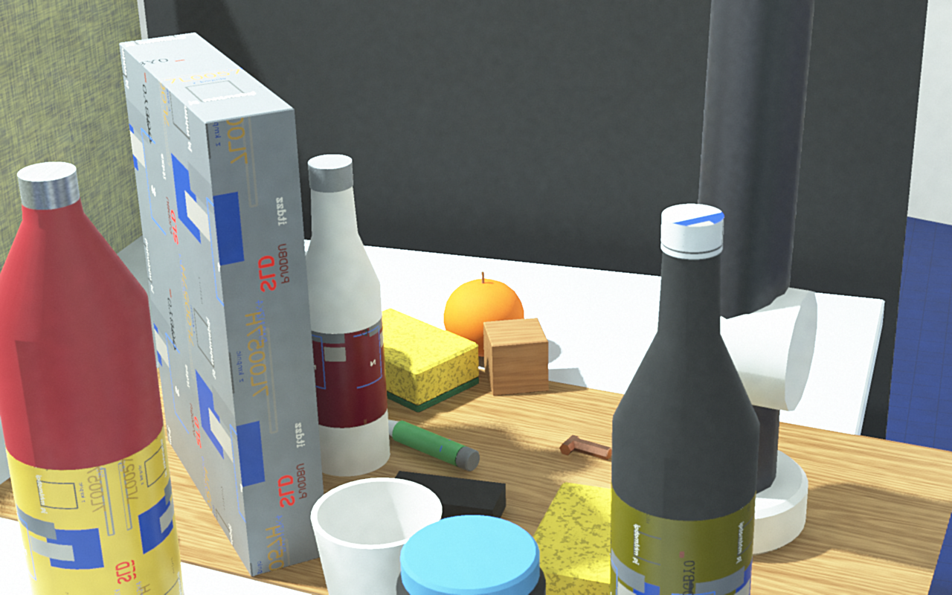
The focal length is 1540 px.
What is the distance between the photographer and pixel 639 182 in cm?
147.0

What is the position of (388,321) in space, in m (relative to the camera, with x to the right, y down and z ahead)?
(-0.072, 0.020, 1.272)

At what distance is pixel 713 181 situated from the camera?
0.947 metres

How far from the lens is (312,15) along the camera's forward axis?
59.35 inches

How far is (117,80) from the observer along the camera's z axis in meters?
1.490

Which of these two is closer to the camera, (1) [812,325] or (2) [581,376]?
(1) [812,325]

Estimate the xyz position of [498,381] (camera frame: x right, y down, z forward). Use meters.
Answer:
(0.018, 0.067, 1.220)

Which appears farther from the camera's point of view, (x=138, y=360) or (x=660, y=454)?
(x=138, y=360)

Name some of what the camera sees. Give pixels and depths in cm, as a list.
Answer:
- cube [516, 356]: 121.3 cm
- box [228, 291]: 92.1 cm

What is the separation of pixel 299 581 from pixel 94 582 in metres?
0.168

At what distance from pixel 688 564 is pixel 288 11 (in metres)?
0.887

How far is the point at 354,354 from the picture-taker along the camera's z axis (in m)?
1.079

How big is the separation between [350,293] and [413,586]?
0.327m

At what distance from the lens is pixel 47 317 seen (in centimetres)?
80.3

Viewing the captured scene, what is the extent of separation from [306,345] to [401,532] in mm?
130

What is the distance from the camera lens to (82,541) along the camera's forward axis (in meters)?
0.853

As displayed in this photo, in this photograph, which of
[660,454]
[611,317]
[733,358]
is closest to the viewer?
[660,454]

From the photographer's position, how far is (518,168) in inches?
59.20
